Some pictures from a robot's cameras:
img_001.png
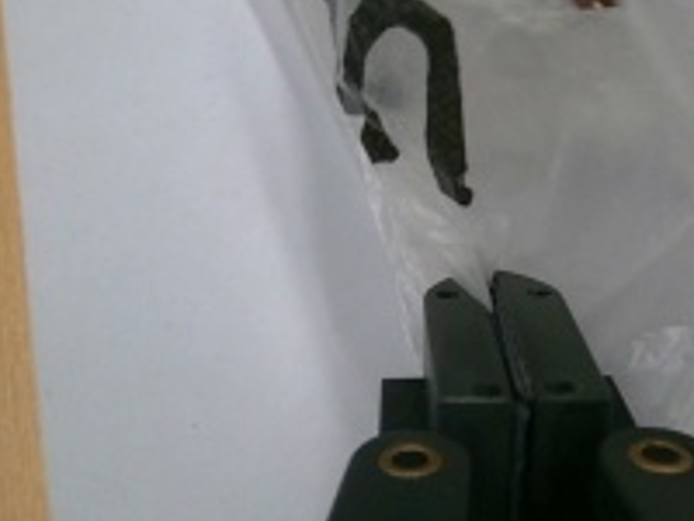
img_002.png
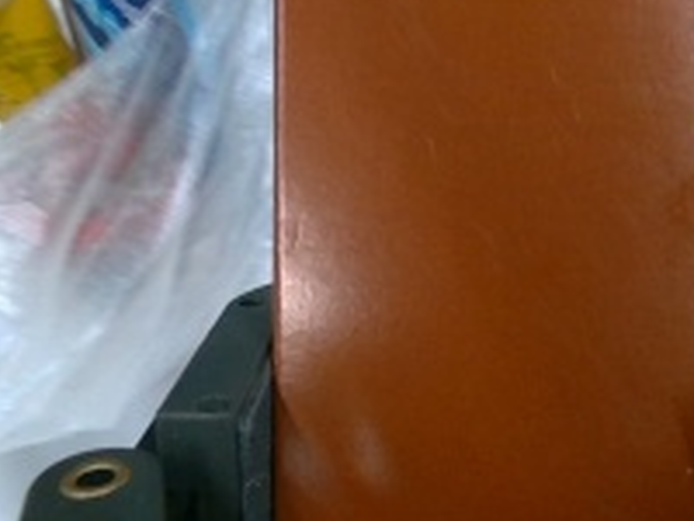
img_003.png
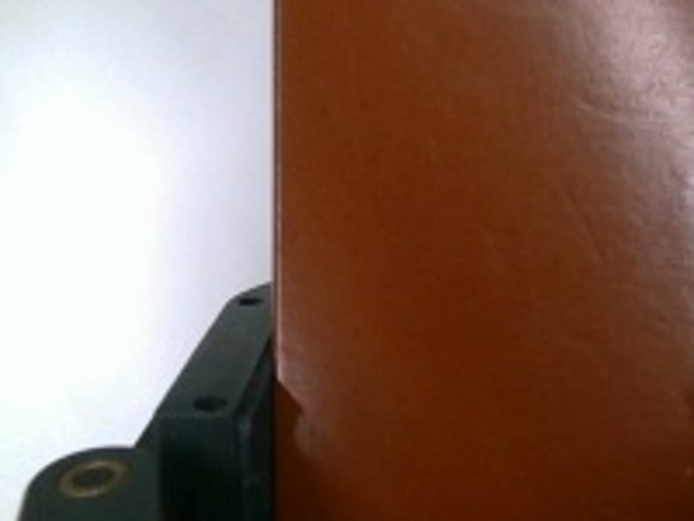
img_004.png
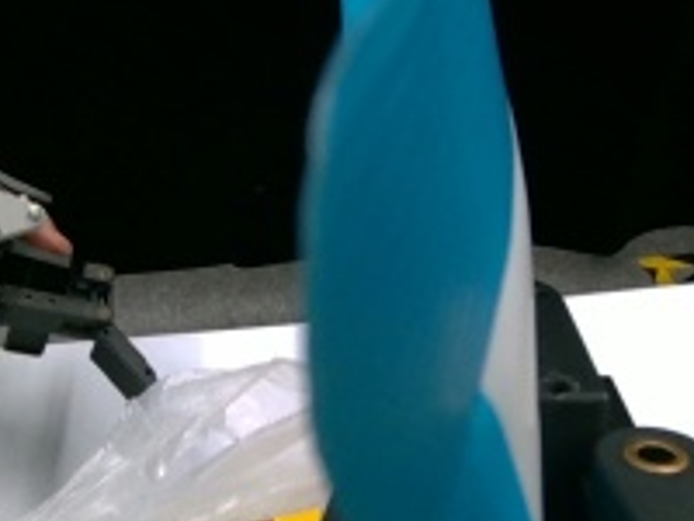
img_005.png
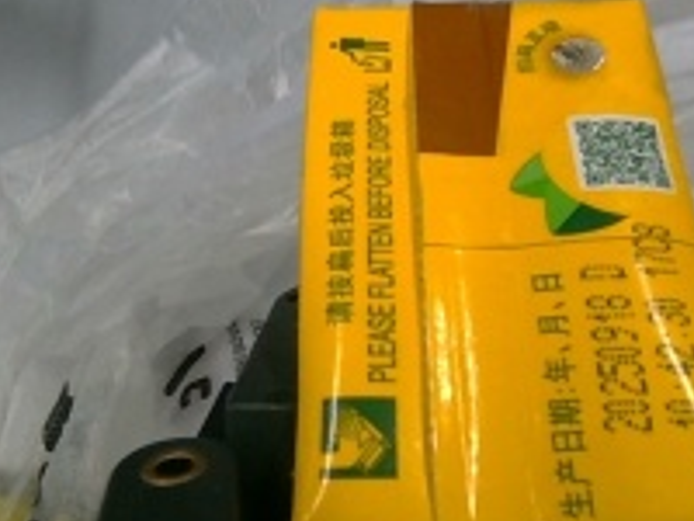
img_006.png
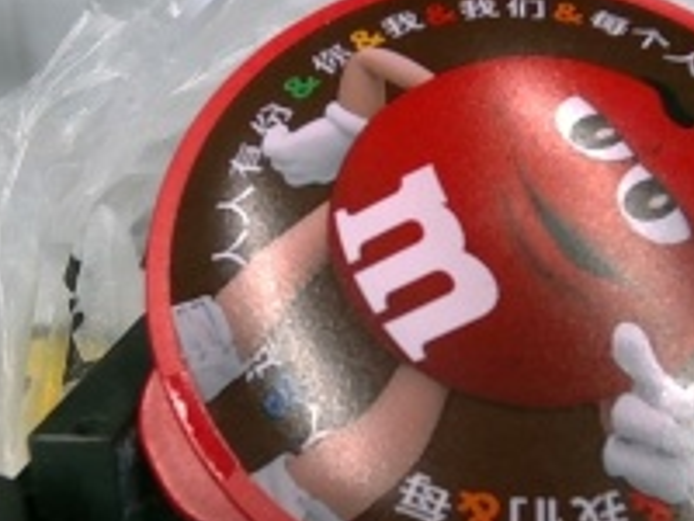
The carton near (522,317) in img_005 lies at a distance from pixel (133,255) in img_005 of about 12.0 cm.
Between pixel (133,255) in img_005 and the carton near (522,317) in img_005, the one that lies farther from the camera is pixel (133,255) in img_005.
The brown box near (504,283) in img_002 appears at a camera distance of 7.9 cm.
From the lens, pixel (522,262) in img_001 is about 11.5 cm away.
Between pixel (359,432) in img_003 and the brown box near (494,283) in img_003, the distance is 2.1 cm.
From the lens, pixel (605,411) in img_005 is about 6.6 cm away.
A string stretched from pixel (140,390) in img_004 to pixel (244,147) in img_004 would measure 84.6 cm.
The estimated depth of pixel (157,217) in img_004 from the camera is 121.4 cm.
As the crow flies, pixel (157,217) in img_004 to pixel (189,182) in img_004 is 8.0 cm.
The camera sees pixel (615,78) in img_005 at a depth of 8.6 cm.
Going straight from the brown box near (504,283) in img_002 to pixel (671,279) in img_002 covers 1.8 cm.
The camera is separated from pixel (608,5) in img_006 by 8.2 cm.
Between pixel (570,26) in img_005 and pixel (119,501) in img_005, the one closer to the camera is pixel (119,501) in img_005.
